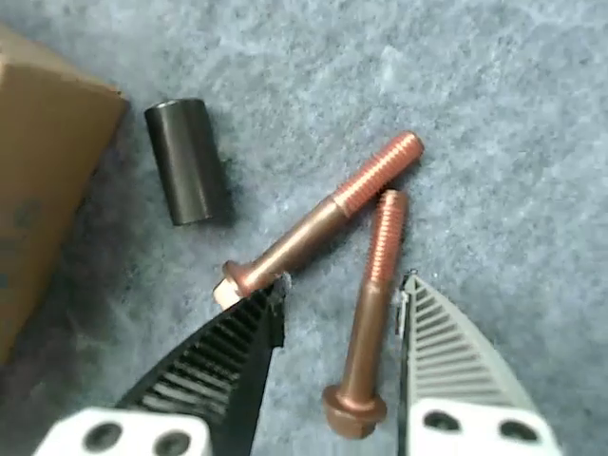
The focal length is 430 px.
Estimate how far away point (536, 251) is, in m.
0.13
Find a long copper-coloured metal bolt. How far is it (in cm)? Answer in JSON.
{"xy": [366, 324], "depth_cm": 13.0}
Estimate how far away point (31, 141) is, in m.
0.10
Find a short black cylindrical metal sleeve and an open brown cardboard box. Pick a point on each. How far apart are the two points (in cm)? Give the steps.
Short black cylindrical metal sleeve: pixel (185, 162), depth ≈ 12.2 cm
Open brown cardboard box: pixel (39, 172), depth ≈ 11.2 cm
Offset across the image ≈ 3.6 cm
Depth offset = 12.2 − 11.2 = 1.0 cm
Straight-line distance = √(offset across the image² + depth offset²) = √(3.6² + 1.0²) = 3.7 cm
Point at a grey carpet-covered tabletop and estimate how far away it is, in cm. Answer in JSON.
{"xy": [493, 114], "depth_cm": 12.6}
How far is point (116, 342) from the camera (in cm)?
14.8
